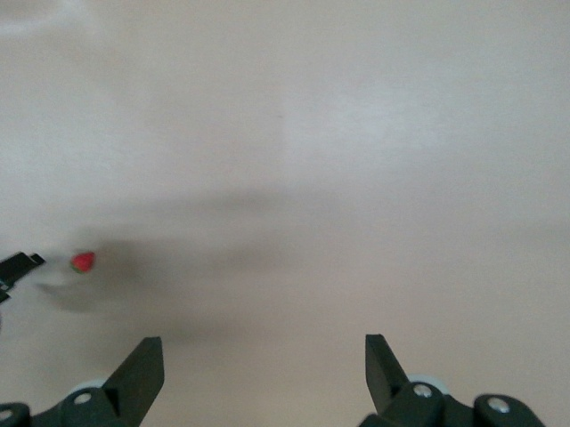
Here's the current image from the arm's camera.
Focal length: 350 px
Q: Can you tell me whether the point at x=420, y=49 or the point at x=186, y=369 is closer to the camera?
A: the point at x=420, y=49
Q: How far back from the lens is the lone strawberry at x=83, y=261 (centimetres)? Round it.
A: 57 cm
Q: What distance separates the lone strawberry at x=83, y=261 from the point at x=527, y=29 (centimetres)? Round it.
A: 76 cm
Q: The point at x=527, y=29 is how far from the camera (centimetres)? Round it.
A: 48 cm
